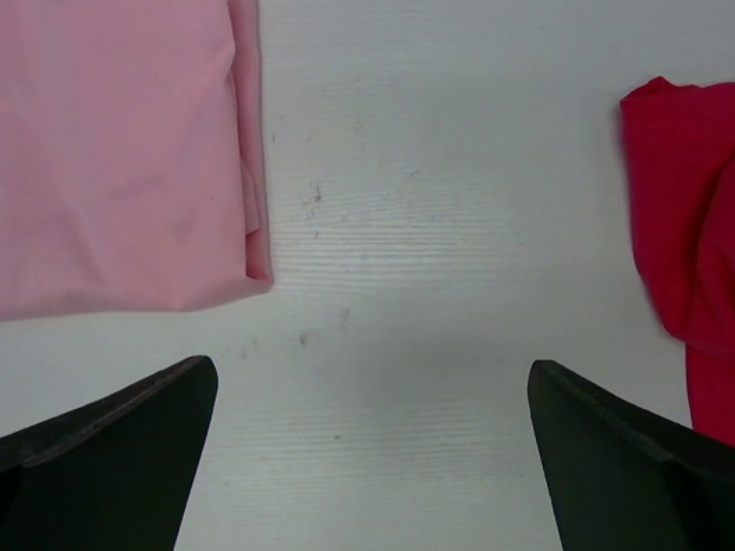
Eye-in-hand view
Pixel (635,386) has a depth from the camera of 31.3 centimeters.
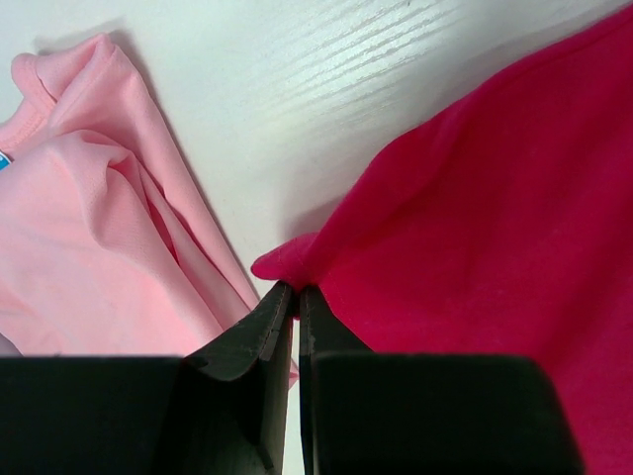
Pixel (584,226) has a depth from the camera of 14.2 centimeters.
